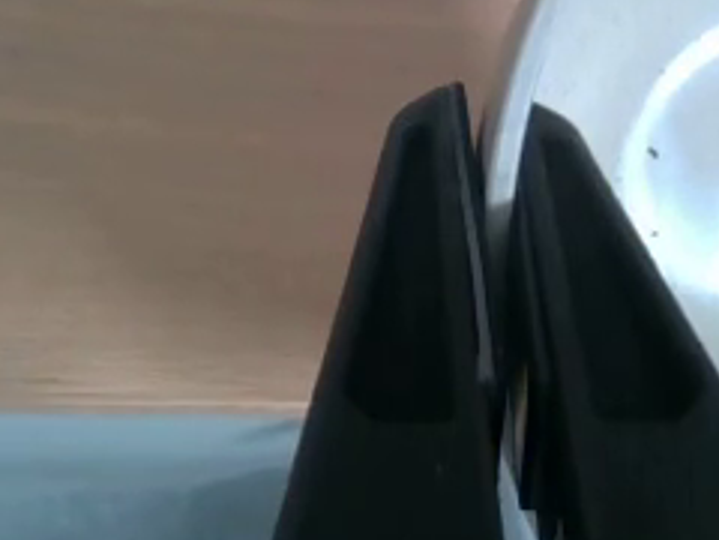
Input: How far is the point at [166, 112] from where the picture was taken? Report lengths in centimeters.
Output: 23.7 centimeters.
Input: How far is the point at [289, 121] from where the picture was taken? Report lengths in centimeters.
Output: 24.9 centimeters.
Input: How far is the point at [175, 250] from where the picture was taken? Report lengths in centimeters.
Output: 22.9 centimeters.
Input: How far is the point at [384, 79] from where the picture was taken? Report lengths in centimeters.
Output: 26.2 centimeters.
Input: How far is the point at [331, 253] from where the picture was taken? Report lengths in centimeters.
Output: 24.3 centimeters.
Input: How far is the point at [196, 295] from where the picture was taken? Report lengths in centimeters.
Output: 22.8 centimeters.
